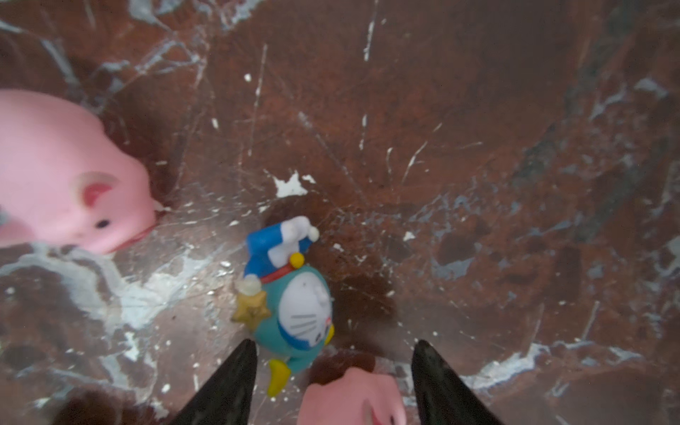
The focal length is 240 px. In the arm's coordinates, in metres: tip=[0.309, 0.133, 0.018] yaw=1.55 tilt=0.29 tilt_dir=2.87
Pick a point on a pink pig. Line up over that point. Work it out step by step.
Pink pig: pixel (353, 399)
Where the gripper would land: (326, 333)
Offset right in the picture ~ 0.009 m
Offset up in the picture ~ -0.016 m
Picture right, in the arm's axes = (cos(yaw), sin(yaw)) = (cos(1.55), sin(1.55)) = (0.021, 1.000)
Picture up, in the arm's axes = (-sin(yaw), cos(yaw)) = (-1.000, 0.021)
Move = offset right * picture right + offset up * picture up = 0.009 * (0.021, 1.000) + (-0.016) * (-1.000, 0.021) = (0.016, 0.009) m
New position = tip + move = (0.309, 0.133) + (0.016, 0.009) = (0.325, 0.142) m
Length of the move = sqrt(0.016**2 + 0.009**2) = 0.018 m
Lined up to begin with (within 0.02 m)? 0.018 < 0.02, so yes
